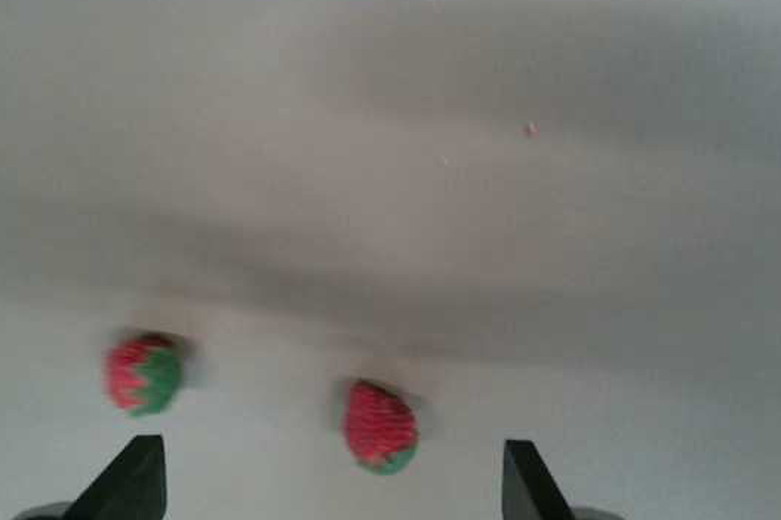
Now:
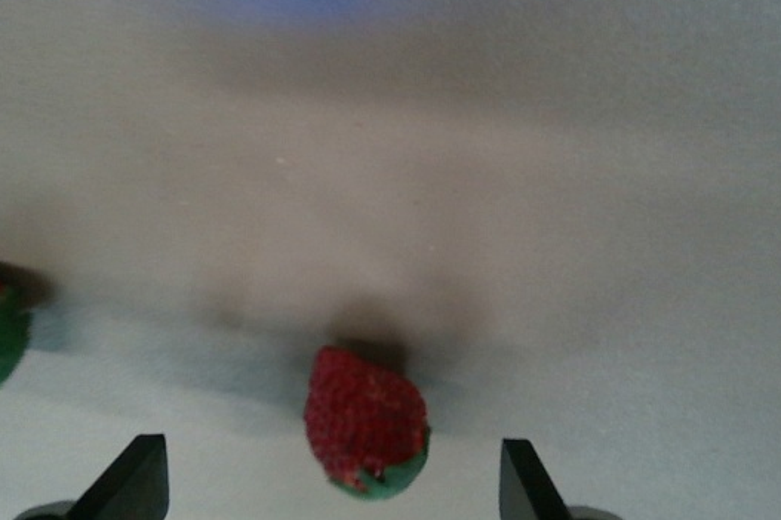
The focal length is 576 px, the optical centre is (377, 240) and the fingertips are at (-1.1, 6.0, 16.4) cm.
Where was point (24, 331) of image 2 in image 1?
[179, 373]
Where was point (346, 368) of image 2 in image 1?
[368, 394]
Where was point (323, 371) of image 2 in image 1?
[354, 396]
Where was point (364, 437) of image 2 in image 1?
[379, 435]
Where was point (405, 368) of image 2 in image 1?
[403, 396]
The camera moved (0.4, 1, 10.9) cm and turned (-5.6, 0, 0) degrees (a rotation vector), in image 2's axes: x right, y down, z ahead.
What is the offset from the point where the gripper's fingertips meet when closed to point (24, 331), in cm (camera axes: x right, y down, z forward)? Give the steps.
In image 1: (179, 373)
Lens distortion: small
With the camera's turn undone = (179, 373) rotated by (5.6, 0, 0) degrees = (182, 315)
Disparity in x = 182 − 24 = 158 px
Pixels from centre = 182 − 377 = -195 px
Depth = (focal length × move right − pixels from centre × move ahead) / disparity = (576 × 0.4 − (-195) × 10.9) / 158 = (230.4 − (-2125.5)) / 158 = 2355.9 / 158 = 14.9 cm
Right of the camera = (x − centre x) × depth / focal length = (24 − 377) × 14.9 / 576 = -9.1 cm
Down from the camera = (y − centre y) × depth / focal length = (331 − 240) × 14.9 / 576 = 2.4 cm
Offset = (right, down, depth) − fingertips = (-9.1, 2.4, 14.9) − (-1.1, 6.0, 16.4) = (-8.0, -3.6, -1.5) cm
Is that point where the fingertips would close? no
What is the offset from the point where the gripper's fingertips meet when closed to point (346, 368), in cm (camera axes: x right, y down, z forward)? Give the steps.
In image 1: (368, 394)
Lens distortion: small
With the camera's turn undone = (368, 394) rotated by (5.6, 0, 0) degrees = (368, 335)
Disparity in y = 335 − 368 = -33 px
Pixels from centre = 335 − 240 = 95 px
Depth = (focal length × move down − pixels from centre × move ahead) / disparity = (576 × 1 − 95 × 10.9) / (-33) = (576 − 1035.5) / (-33) = -459.5 / (-33) = 13.9 cm
Right of the camera = (x − centre x) × depth / focal length = (346 − 377) × 13.9 / 576 = -0.7 cm
Down from the camera = (y − centre y) × depth / focal length = (368 − 240) × 13.9 / 576 = 3.1 cm
Offset = (right, down, depth) − fingertips = (-0.7, 3.1, 13.9) − (-1.1, 6.0, 16.4) = (0.4, -2.9, -2.5) cm
Is that point where the fingertips would close? no
